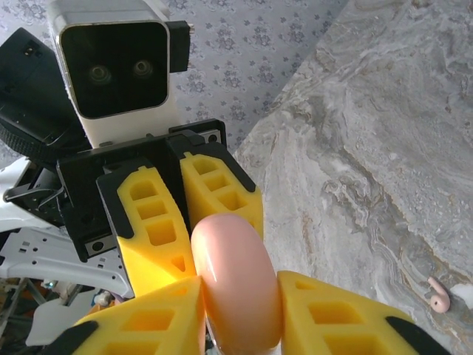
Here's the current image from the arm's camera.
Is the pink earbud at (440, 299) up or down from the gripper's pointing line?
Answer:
down
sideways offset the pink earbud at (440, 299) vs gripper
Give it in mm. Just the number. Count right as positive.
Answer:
+194
